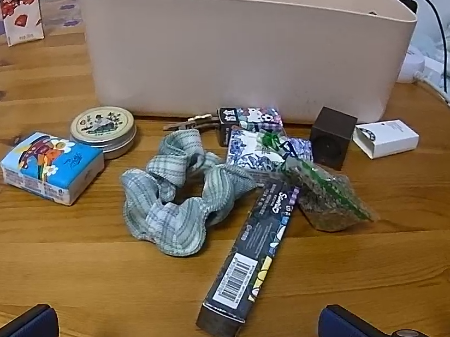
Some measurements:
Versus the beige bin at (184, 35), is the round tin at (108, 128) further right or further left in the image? left
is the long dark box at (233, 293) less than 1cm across no
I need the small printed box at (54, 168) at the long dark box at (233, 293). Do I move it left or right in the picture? right
